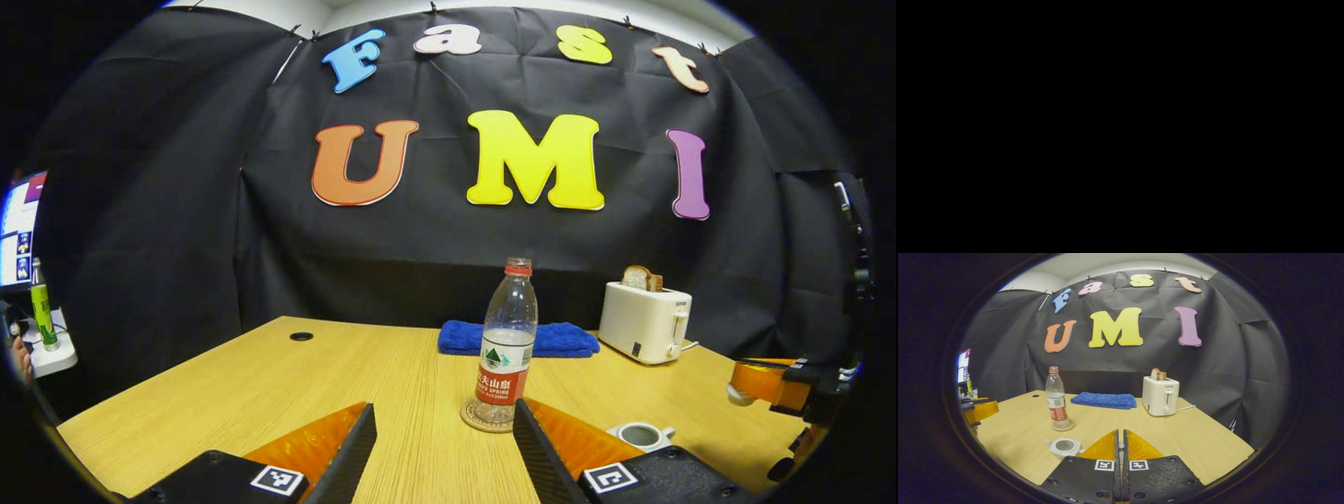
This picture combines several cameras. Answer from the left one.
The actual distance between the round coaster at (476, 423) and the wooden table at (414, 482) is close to 4.6 in.
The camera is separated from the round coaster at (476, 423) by 10.6 in.
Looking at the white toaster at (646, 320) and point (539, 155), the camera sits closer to the white toaster at (646, 320).
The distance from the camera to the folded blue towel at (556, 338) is 21.0 in.
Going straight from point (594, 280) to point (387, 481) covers 23.9 in.
